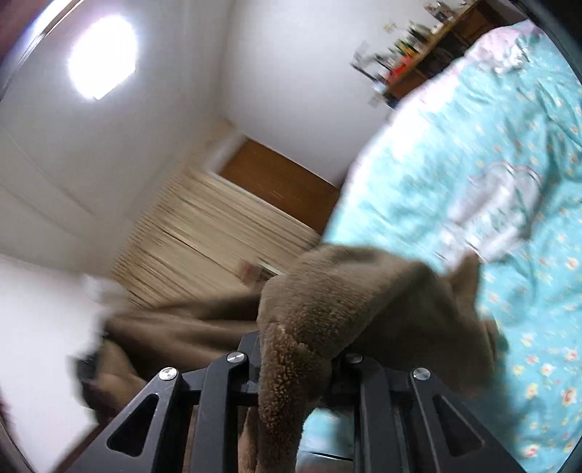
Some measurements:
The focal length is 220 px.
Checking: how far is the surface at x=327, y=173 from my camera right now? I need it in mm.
3634mm
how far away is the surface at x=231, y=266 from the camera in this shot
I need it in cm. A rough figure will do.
306cm
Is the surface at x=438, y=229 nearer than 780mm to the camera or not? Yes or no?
yes
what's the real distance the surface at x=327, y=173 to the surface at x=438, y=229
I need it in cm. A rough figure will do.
356cm
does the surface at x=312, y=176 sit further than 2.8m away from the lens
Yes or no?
yes
